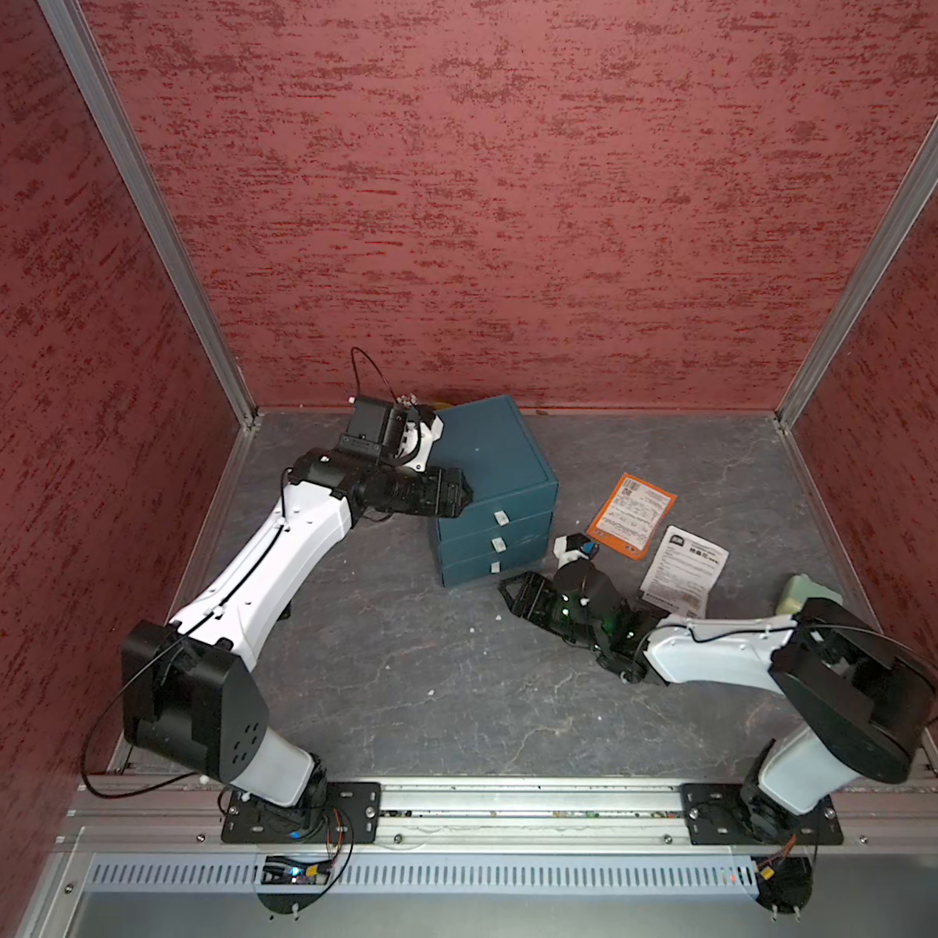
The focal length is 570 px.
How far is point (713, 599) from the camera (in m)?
0.962
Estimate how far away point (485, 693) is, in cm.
85.9
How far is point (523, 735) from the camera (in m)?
0.822
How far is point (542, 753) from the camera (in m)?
0.807
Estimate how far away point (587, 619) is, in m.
0.702
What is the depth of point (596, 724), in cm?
83.4
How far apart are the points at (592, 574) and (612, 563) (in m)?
0.326
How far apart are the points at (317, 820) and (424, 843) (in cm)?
14.3
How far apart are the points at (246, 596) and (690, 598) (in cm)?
73.6
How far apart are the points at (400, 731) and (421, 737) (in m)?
0.033
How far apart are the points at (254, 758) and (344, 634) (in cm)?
43.6
